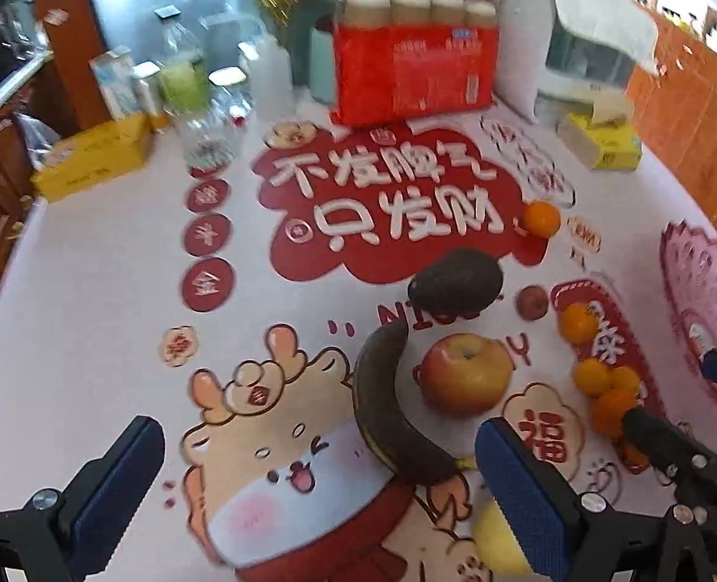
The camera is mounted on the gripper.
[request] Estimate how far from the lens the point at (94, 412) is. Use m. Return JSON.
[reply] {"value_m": 0.254}
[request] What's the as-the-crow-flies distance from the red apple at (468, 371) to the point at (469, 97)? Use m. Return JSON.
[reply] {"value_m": 0.470}
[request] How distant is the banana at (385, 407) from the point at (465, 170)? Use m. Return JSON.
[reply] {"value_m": 0.335}
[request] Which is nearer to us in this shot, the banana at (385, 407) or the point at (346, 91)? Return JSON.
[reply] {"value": "banana at (385, 407)"}
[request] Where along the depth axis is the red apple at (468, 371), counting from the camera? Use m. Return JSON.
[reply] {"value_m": 0.240}
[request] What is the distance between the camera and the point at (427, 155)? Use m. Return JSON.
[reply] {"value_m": 0.469}
